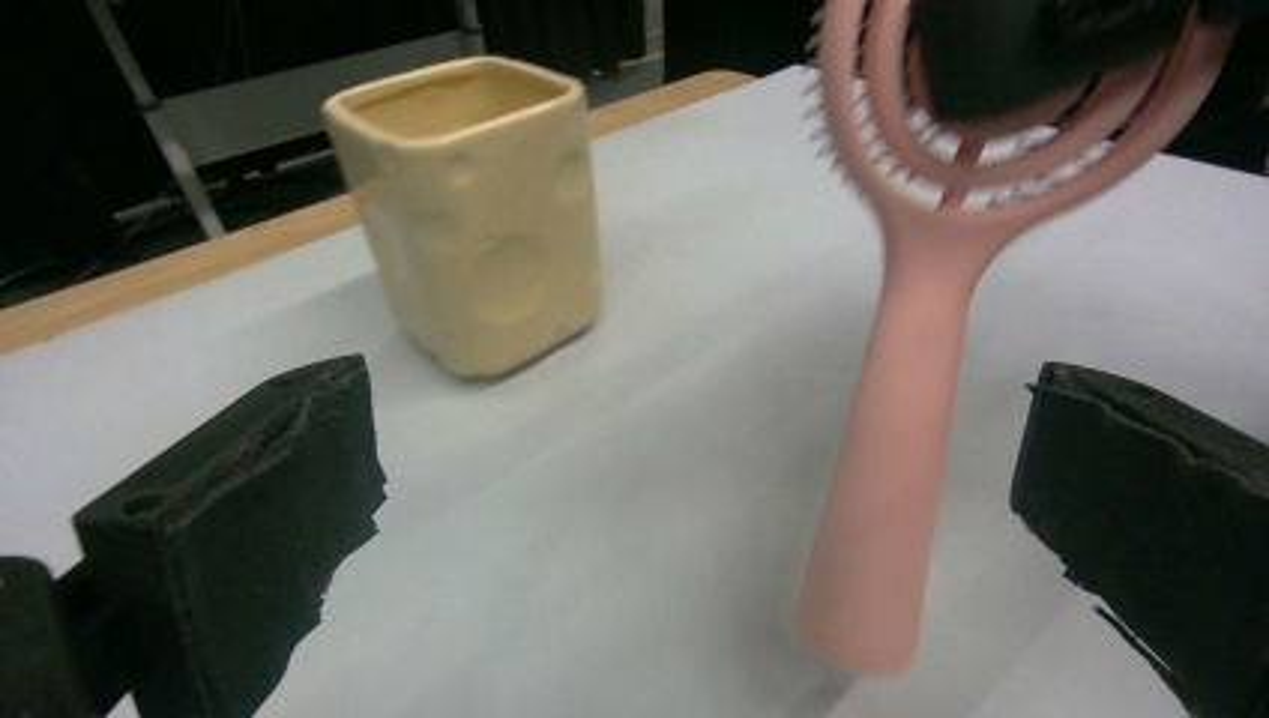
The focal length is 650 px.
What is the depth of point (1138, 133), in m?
0.12
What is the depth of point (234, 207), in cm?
178.2
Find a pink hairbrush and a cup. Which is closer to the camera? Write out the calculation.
Pink hairbrush: at (968, 180), depth ≈ 13.1 cm
Cup: at (459, 136), depth ≈ 22.0 cm
Comparison: 13.1 < 22.0
Answer: pink hairbrush
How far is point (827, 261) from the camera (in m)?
0.35
